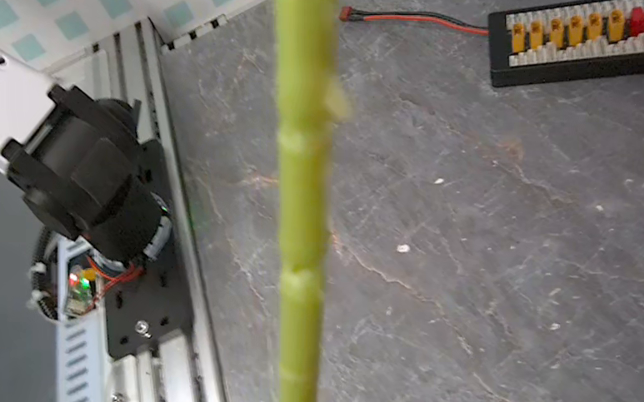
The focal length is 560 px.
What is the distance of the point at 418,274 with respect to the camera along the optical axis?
1.327ft

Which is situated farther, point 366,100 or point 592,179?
point 366,100

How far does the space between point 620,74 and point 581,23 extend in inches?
1.89

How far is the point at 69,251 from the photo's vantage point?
503mm

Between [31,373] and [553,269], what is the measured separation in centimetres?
40.3

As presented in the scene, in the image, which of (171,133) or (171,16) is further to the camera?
(171,16)

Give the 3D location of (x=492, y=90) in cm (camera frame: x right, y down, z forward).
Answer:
(14.0, -8.7, 47.3)

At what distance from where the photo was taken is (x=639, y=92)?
17.09 inches

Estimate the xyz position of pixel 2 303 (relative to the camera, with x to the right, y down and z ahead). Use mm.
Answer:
(-292, 86, 493)

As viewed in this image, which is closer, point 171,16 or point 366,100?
point 366,100

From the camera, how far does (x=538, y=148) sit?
0.433m

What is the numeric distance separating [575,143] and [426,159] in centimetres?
10.7

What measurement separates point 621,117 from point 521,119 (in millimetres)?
68

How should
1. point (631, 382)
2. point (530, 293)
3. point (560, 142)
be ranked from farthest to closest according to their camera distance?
point (560, 142) > point (530, 293) > point (631, 382)

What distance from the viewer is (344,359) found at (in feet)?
1.268

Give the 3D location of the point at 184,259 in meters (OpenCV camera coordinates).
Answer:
(-0.115, 0.043, 0.457)

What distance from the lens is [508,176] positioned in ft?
1.402

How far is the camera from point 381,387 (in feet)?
1.216

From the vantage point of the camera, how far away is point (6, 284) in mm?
505

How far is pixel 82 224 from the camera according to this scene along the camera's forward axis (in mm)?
374

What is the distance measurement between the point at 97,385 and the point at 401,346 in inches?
9.14

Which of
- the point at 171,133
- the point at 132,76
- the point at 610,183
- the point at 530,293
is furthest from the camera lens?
the point at 132,76

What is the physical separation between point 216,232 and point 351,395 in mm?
174
